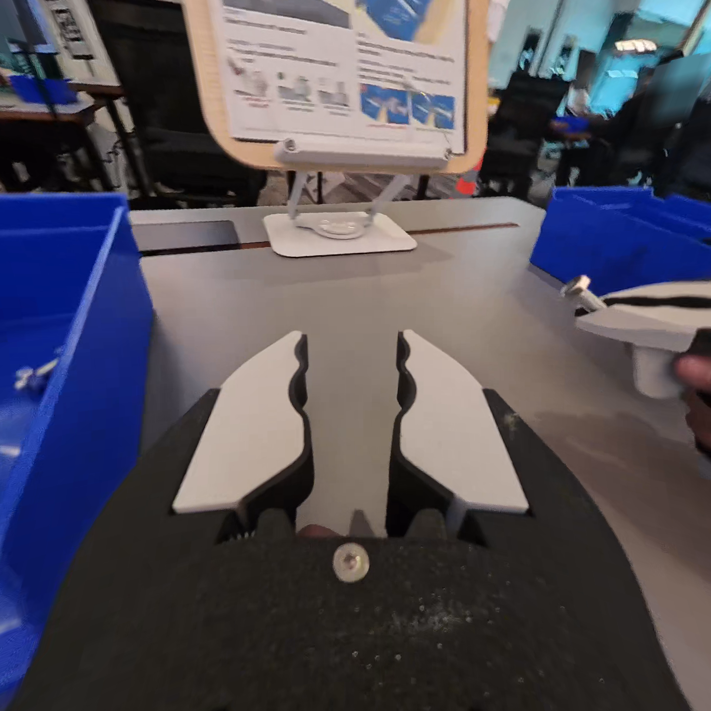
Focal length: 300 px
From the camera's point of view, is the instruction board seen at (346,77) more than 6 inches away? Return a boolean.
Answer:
true
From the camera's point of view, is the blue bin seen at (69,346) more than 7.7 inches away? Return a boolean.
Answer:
false
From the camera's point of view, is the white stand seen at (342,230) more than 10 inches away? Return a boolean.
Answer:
true
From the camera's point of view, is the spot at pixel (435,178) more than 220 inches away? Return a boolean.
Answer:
false
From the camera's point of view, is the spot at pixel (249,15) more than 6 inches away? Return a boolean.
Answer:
true
